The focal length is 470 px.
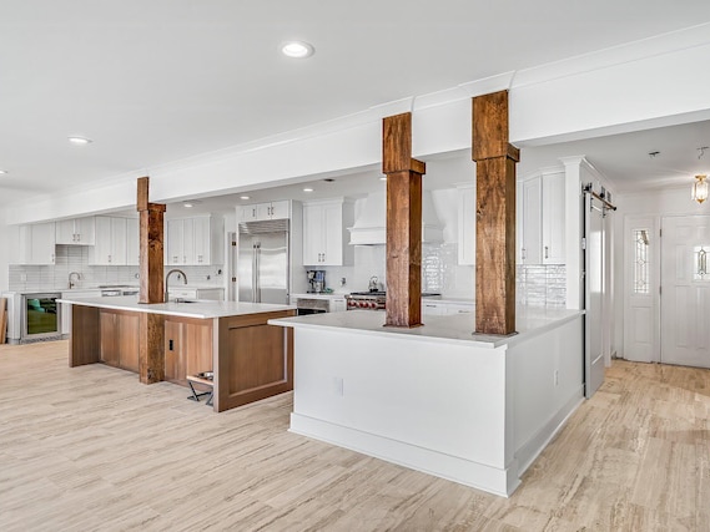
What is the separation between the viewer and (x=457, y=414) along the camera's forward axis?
9.13 feet

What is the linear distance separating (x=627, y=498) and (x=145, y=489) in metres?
2.65

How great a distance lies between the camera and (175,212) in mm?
8948

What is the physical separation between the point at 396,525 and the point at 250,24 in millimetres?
2427

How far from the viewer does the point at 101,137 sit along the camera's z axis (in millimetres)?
4010

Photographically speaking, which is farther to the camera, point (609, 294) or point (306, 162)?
point (609, 294)

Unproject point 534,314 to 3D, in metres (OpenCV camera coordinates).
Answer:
(1.47, 0.40, 3.83)

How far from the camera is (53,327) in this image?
26.9ft

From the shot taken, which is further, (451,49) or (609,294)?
(609,294)

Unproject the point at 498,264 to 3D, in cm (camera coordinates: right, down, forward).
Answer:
(82, -1, 267)

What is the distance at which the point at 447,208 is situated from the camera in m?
6.35

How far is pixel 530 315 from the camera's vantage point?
3725mm

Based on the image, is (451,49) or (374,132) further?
(374,132)

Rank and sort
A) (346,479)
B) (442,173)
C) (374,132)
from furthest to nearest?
(442,173)
(374,132)
(346,479)

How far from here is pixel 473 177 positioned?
5424 mm

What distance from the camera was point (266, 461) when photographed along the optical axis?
304 cm

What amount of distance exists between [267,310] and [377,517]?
2455 mm

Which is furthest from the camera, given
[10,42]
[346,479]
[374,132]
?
[374,132]

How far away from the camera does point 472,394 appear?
2.73 m

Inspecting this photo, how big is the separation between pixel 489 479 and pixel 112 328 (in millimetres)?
5064

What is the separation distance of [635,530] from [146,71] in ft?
11.3

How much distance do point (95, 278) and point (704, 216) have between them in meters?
9.94

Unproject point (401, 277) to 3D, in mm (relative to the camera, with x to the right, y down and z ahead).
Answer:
(305, 74, 3107)
